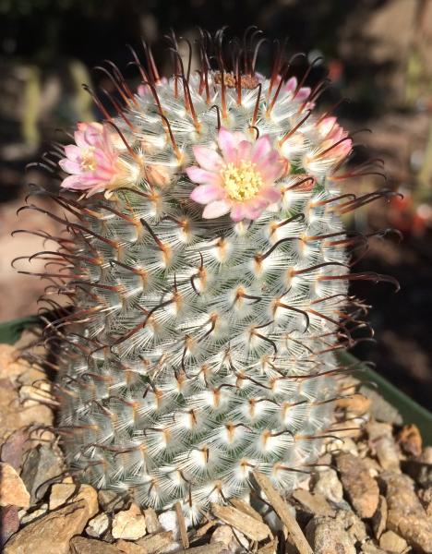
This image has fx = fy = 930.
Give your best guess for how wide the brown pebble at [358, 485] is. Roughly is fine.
7 millimeters.
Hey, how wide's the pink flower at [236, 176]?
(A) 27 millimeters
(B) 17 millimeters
B
